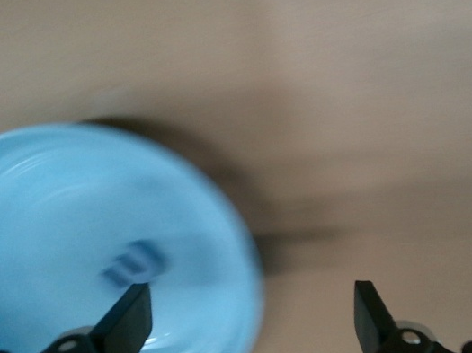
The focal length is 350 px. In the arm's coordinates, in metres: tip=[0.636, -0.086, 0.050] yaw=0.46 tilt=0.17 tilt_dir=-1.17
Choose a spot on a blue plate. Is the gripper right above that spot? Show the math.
Blue plate: pixel (94, 209)
Where the gripper would land: (260, 235)
Gap right in the picture ≈ -0.098 m
Gap up in the picture ≈ 0.021 m
Picture right, in the arm's axes = (cos(yaw), sin(yaw)) = (cos(0.46), sin(0.46)) = (0.896, 0.444)
Picture up, in the arm's axes = (-sin(yaw), cos(yaw)) = (-0.444, 0.896)
Move = gap right * picture right + gap up * picture up = -0.098 * (0.896, 0.444) + 0.021 * (-0.444, 0.896) = (-0.097, -0.025) m
Target = tip + move = (0.636, -0.086) + (-0.097, -0.025) = (0.539, -0.111) m
Length of the move = sqrt((-0.097)^2 + (-0.025)^2) = 0.100 m
Lined up (within 0.02 m)? 0.100 >= 0.02, so no
